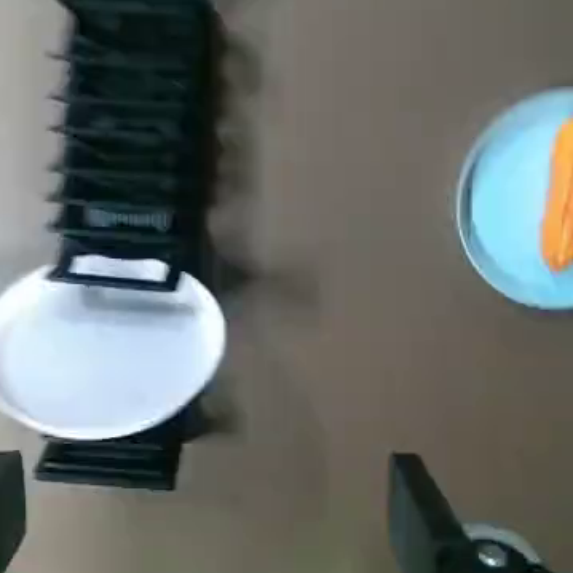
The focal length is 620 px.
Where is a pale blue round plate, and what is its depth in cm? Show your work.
Location: (503, 179)
Opposite edges: (566, 88), (566, 308)
Apparent size = 308 - 88 = 220 px
Real size ≈ 19.1 cm
Depth = focal length * real size / apparent size = 620 * 19.1 / 220 = 53.8 cm
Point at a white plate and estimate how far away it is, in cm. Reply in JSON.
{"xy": [80, 363], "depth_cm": 47.3}
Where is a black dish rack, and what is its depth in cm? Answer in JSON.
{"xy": [134, 168], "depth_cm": 50.5}
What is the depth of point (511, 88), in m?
0.520
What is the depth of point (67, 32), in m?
0.514
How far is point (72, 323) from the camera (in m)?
0.508
